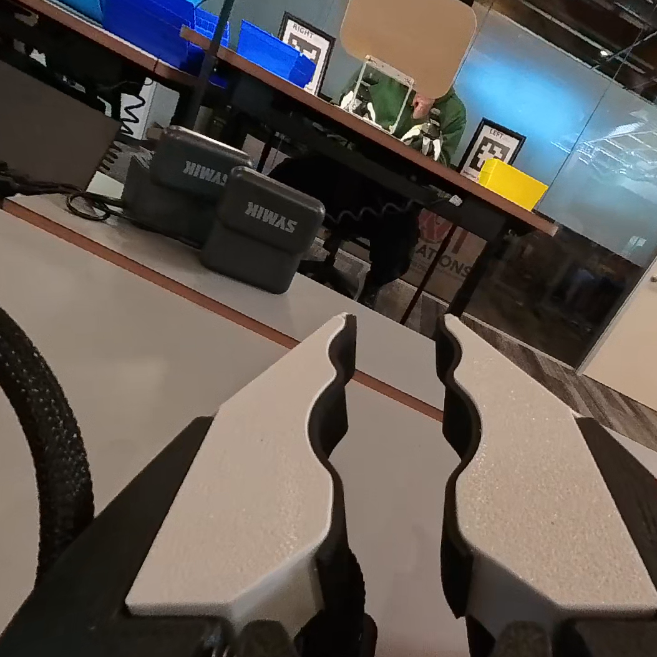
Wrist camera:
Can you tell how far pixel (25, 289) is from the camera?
29.6 cm
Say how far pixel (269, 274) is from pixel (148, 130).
372.9 cm
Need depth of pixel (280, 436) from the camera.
9.1 cm
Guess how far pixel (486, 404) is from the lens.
9.4 cm
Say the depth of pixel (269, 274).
43.4 cm
